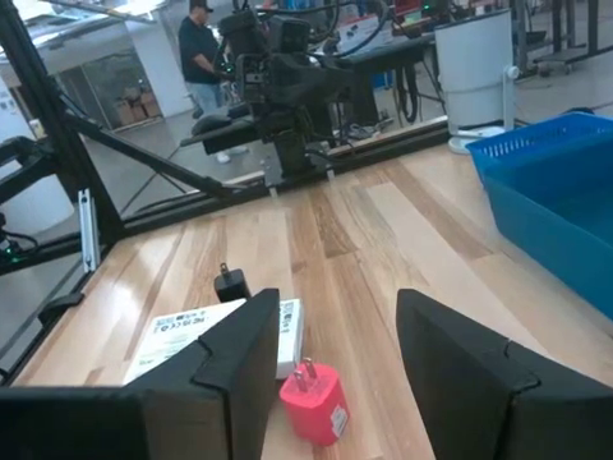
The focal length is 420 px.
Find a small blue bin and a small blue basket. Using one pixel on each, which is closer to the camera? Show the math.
Small blue bin: at (600, 203), depth ≈ 43.4 cm
Small blue basket: at (524, 142), depth ≈ 54.0 cm
Depths: 43.4 < 54.0
Closer: small blue bin
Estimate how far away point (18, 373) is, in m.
0.457
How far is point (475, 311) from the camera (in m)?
0.347
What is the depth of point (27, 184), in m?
0.882
